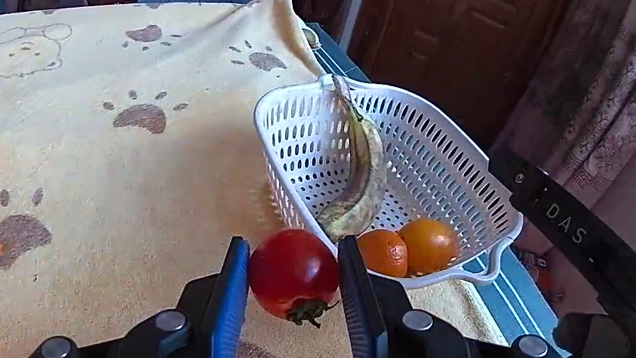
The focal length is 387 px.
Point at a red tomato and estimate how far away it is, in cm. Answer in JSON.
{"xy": [294, 274], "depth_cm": 11.1}
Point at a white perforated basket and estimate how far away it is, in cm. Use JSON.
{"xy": [429, 148], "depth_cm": 30.8}
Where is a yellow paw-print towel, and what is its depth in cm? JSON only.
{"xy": [59, 123], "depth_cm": 27.9}
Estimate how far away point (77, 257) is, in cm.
20.6
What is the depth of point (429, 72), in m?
1.565
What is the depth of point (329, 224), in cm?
23.1
